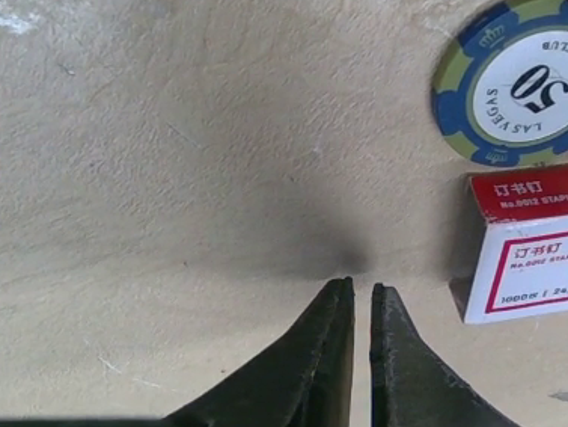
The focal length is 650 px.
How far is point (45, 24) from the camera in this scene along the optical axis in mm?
103

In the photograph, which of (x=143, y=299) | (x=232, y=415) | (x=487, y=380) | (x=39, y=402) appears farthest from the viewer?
(x=487, y=380)

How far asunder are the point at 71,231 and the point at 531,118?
0.305 ft

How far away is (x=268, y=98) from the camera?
0.116 metres

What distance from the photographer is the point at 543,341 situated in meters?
0.191

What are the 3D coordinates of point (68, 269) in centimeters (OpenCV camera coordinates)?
(-4.3, 1.1, 14.4)

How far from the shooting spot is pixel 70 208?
131mm

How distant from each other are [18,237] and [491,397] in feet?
0.509

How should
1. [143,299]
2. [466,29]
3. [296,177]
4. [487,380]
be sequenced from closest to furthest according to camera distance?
[466,29] < [296,177] < [143,299] < [487,380]

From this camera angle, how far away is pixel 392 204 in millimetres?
139

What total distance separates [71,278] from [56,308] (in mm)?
11

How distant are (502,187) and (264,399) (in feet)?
0.238

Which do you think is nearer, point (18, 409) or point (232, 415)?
point (232, 415)

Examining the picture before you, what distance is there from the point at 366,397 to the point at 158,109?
4.89 inches

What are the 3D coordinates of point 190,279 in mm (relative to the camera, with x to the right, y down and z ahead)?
(-20, 15, 151)

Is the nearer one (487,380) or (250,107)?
(250,107)

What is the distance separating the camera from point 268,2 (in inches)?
4.04

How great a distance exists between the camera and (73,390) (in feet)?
0.583

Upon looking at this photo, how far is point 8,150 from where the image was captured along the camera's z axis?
12.0 cm

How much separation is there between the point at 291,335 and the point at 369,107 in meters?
0.043

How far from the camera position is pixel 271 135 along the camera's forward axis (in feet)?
0.401

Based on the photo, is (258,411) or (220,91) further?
(220,91)

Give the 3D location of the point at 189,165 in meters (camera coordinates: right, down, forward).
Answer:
(-0.017, -0.009, 0.126)
